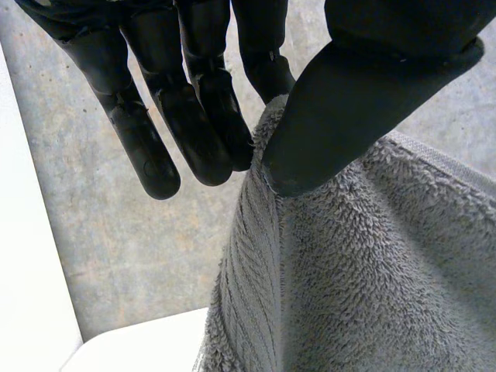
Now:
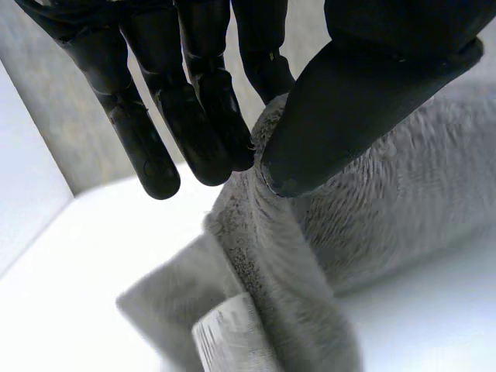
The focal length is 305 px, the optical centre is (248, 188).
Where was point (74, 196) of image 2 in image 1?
[85, 340]
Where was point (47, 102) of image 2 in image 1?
[78, 240]
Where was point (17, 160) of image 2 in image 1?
[33, 307]
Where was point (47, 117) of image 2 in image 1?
[75, 254]
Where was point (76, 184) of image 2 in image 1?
[89, 329]
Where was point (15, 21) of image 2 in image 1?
[67, 170]
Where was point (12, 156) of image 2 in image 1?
[28, 304]
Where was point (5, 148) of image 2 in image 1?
[24, 295]
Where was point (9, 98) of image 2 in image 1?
[43, 238]
